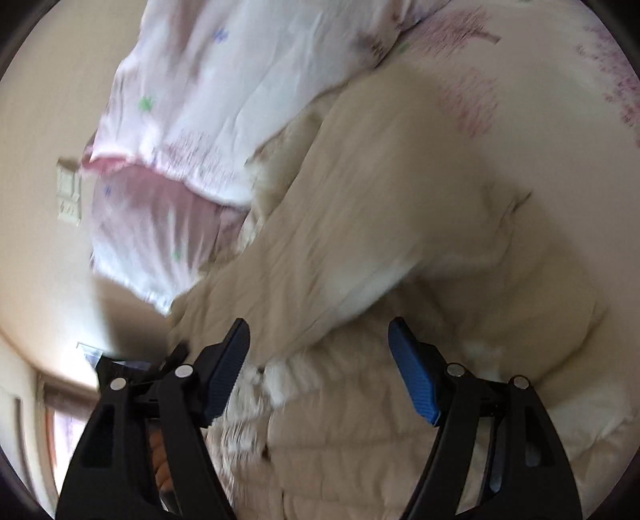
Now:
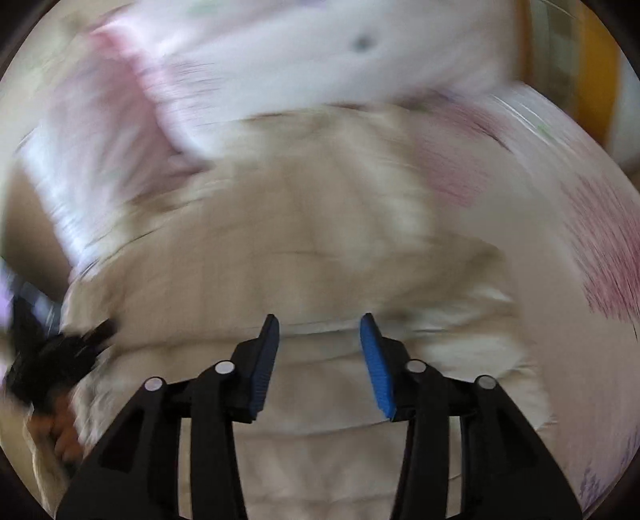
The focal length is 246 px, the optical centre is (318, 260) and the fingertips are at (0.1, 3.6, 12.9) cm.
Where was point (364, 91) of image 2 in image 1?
[328, 73]
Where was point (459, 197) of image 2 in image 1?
[478, 124]
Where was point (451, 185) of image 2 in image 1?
[465, 115]
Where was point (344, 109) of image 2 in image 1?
[330, 95]
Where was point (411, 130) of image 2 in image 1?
[401, 76]
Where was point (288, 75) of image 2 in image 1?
[253, 104]
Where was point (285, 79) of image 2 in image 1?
[254, 109]
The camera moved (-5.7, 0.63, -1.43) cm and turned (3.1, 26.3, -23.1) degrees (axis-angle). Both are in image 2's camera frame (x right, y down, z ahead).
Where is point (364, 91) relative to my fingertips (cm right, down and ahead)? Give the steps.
Same point in image 1: (328, 73)
Lens distortion: too large to triangulate
Depth by eye ~ 23.5 cm
Right of the camera ~ 5.4 cm
Down from the camera ~ -19.9 cm
From the fingertips = (right, down, depth) - fingertips = (5.4, -19.9, 23.5) - (0.1, 3.6, 12.9) = (5.3, -23.5, 10.6) cm
Would the fingertips close on that exact spot? no
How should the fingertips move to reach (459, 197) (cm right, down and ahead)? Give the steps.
Same point in image 1: (478, 124)
Lens distortion: too large to triangulate
Depth by eye ~ 18.3 cm
Right of the camera ~ 12.2 cm
Down from the camera ~ -5.4 cm
From the fingertips = (right, down, depth) - fingertips = (12.2, -5.4, 18.3) - (0.1, 3.6, 12.9) = (12.1, -9.0, 5.4) cm
Would the fingertips close on that exact spot? no
